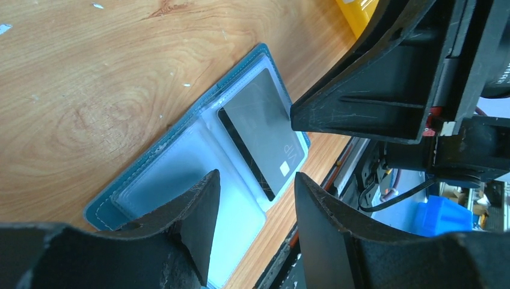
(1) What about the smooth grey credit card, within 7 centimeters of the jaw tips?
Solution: Yes
